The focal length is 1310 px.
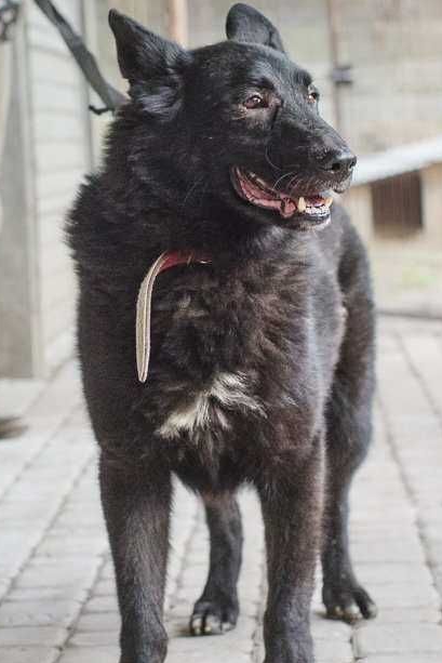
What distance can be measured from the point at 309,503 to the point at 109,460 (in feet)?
1.42

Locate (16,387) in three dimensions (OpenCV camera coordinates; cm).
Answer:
(-103, 28, 660)

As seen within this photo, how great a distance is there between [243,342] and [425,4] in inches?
270

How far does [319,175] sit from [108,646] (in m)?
1.32

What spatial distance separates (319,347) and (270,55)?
2.19ft

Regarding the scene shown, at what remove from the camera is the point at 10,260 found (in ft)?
22.1

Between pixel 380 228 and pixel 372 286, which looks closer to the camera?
pixel 372 286

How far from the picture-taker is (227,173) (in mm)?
2710

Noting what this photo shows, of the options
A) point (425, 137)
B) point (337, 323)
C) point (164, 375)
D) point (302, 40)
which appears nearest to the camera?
point (164, 375)

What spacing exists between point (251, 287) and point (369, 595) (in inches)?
41.4

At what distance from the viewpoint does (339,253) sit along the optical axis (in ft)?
11.3

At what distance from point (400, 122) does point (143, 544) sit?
705cm

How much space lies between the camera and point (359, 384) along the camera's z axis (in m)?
3.53

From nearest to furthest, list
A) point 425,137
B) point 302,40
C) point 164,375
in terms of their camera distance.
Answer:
1. point 164,375
2. point 425,137
3. point 302,40

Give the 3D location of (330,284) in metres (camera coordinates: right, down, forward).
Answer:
(0.26, -0.11, 3.18)

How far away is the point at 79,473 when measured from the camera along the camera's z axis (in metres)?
4.95

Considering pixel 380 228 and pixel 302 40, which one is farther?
pixel 302 40

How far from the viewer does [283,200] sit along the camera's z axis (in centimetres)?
266

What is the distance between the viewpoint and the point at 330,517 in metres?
3.42

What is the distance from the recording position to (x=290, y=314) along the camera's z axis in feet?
9.27

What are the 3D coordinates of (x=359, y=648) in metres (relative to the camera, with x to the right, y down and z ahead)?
(0.33, 0.74, 3.12)

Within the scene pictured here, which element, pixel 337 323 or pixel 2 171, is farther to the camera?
pixel 2 171

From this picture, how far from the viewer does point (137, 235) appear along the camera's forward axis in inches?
109
